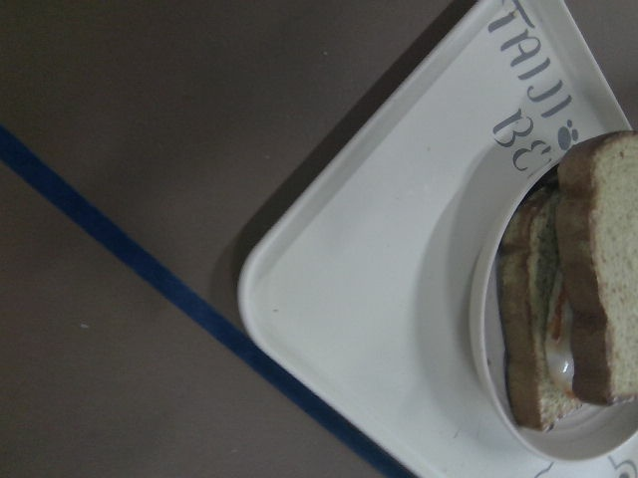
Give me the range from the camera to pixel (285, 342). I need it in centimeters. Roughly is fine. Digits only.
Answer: 22
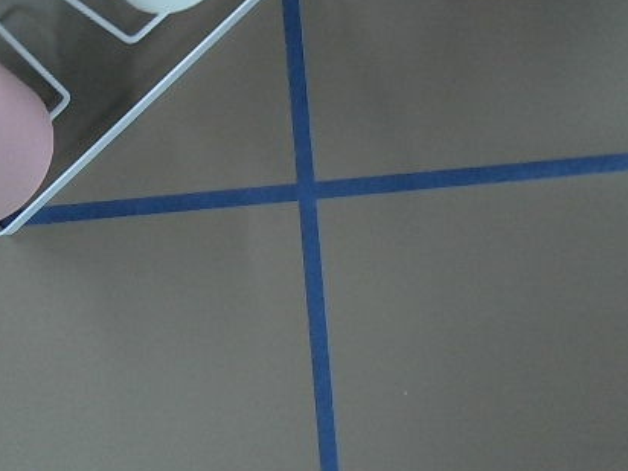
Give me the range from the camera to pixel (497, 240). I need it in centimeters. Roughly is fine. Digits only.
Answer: 40
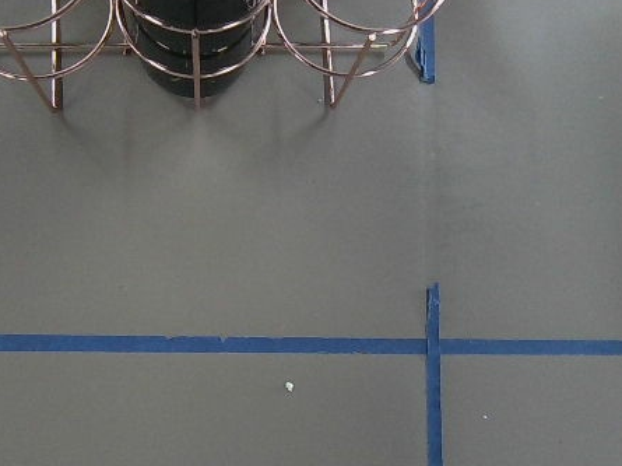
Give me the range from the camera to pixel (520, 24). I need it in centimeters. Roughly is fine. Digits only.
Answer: 47
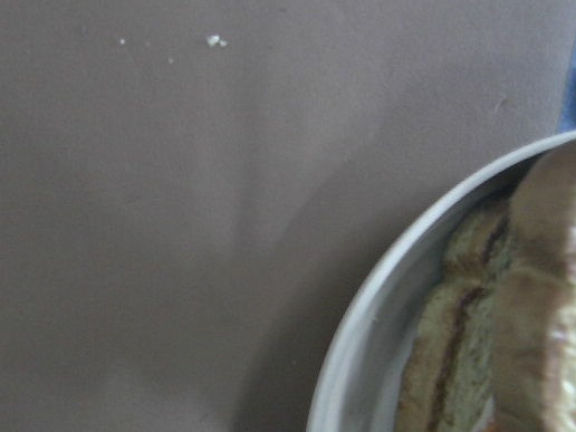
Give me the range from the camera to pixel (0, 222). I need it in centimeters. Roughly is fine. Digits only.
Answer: 14
